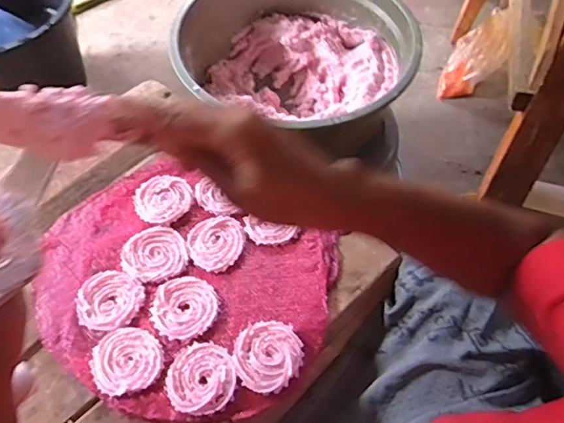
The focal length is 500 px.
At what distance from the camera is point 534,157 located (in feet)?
2.252

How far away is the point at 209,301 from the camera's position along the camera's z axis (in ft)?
2.013

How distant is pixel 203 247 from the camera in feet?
2.156

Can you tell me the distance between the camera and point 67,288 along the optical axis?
0.636 metres

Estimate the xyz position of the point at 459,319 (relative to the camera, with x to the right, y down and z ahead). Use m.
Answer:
(0.208, 0.126, 0.574)

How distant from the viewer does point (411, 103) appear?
1.260m

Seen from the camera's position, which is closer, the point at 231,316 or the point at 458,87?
the point at 231,316

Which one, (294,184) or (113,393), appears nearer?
(294,184)

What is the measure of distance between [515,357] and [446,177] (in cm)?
62.3

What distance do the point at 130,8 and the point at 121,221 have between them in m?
1.036

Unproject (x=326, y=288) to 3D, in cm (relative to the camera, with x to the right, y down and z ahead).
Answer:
(5.5, 9.4, 61.2)

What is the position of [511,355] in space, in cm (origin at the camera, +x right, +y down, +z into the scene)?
(26.2, 16.5, 55.6)

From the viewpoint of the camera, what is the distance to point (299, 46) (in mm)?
968

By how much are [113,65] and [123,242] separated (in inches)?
33.06

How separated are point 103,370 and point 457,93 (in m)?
1.015

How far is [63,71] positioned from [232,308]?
87.1 centimetres

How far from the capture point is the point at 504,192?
75.1cm

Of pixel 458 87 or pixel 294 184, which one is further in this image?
pixel 458 87

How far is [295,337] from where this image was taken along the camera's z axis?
0.577 metres

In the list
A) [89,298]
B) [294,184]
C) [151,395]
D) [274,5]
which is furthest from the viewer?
[274,5]

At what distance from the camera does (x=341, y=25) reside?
3.326ft

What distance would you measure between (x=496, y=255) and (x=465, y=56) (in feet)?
3.082

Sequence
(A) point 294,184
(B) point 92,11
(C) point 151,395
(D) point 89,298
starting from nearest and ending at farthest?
(A) point 294,184 → (C) point 151,395 → (D) point 89,298 → (B) point 92,11
